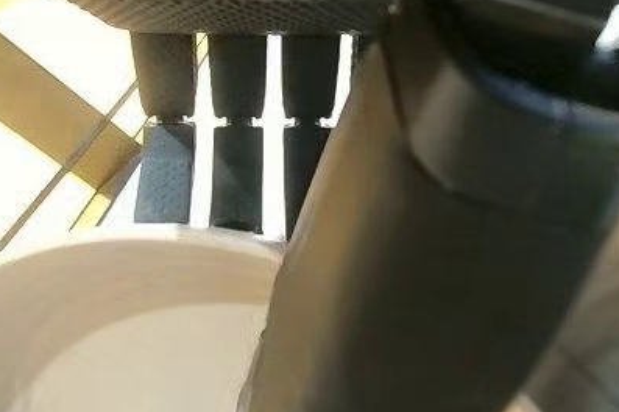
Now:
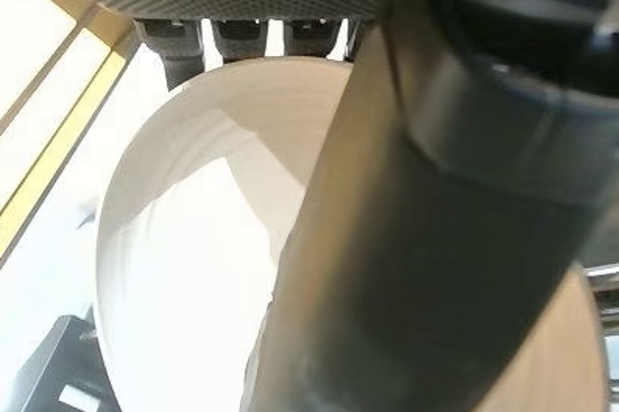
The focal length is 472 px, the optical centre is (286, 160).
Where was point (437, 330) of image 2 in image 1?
on the gripper
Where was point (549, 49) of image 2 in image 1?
on the gripper
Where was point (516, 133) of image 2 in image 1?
on the gripper
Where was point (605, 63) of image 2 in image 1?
on the gripper
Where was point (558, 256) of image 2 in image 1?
on the gripper
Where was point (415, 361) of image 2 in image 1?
on the gripper
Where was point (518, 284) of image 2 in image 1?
on the gripper
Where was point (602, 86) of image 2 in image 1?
on the gripper
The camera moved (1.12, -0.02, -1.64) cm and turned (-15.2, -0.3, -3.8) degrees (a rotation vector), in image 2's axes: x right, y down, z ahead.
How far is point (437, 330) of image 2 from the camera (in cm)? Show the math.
Match in image 1: it moves with the camera, so can't triangulate
Estimated depth ~ 6.0 cm
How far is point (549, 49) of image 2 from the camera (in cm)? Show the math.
Match in image 1: it moves with the camera, so can't triangulate
Estimated depth ~ 5.0 cm
